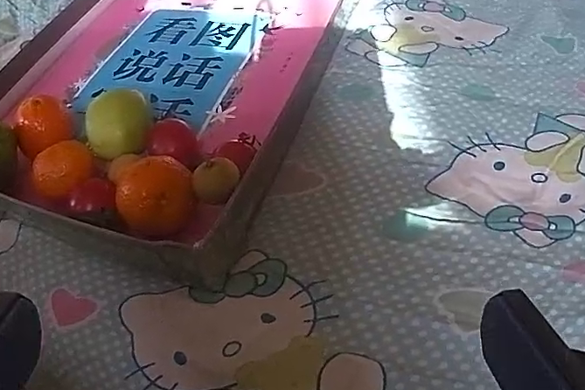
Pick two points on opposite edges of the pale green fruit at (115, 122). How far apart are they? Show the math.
True span: about 4.3 cm
Edges: (83, 130), (154, 114)
Span in pixels = sqrt((154 - 83)^2 + (130 - 114)^2) = 73 px
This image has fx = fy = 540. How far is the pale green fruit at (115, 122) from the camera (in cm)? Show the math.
Depth = focal length * true span / span in pixels = 540 * 4.3 / 73 = 31.8 cm
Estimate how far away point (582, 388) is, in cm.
7.1
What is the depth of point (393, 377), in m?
0.204
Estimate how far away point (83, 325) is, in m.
0.252
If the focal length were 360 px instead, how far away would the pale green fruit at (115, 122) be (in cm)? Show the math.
Depth = focal length * true span / span in pixels = 360 * 4.3 / 73 = 21.2 cm
